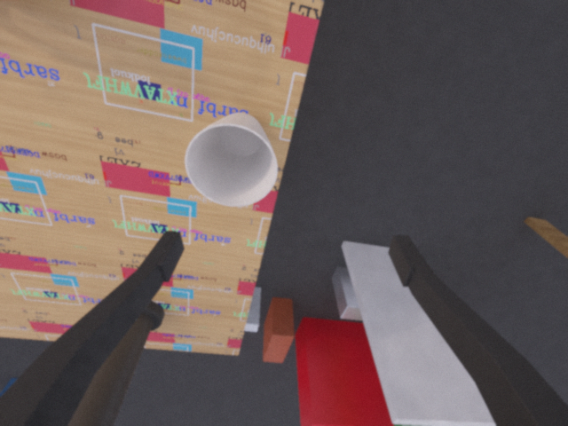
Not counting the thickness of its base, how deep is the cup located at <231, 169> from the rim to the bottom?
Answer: roughly 8.4 cm
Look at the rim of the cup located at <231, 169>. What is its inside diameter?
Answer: roughly 8.3 cm
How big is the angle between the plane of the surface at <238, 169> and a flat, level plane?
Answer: roughly 79°
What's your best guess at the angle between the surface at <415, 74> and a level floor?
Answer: roughly 0°
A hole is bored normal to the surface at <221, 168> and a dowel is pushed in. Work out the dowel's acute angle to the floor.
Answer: roughly 11°
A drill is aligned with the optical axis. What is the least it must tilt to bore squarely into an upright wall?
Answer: roughly 54°
